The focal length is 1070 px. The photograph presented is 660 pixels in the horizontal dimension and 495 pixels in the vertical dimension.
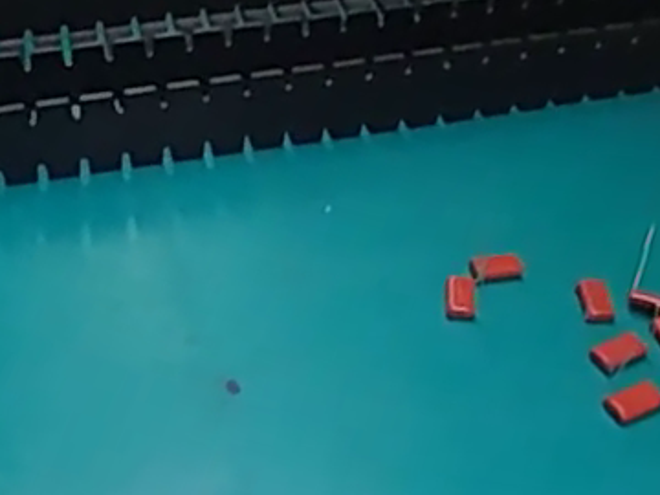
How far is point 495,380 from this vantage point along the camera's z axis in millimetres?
331

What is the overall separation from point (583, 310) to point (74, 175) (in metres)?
0.189

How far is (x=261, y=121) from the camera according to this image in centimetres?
40.6

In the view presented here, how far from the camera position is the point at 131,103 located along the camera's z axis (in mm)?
382

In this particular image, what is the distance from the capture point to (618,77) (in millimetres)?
435

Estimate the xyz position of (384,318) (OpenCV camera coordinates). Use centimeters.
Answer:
(1.7, 2.3, 34.6)

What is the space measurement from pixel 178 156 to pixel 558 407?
0.170 metres

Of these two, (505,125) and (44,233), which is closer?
(44,233)

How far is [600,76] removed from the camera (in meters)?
0.432

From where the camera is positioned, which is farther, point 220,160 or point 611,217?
point 220,160

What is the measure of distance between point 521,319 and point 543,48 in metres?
0.122

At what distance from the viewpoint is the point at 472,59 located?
41.2 cm

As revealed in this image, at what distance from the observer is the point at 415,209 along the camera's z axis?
0.384 m

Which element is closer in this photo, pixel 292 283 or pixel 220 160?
pixel 292 283

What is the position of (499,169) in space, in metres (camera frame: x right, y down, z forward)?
(0.063, -0.029, 0.401)

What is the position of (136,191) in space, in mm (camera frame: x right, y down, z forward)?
(-72, -21, 396)

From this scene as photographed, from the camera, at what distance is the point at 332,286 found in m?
0.356

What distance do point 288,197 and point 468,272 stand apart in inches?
2.95

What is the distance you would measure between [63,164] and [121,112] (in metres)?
0.030

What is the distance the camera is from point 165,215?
38.7 cm

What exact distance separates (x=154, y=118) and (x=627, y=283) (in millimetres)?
175
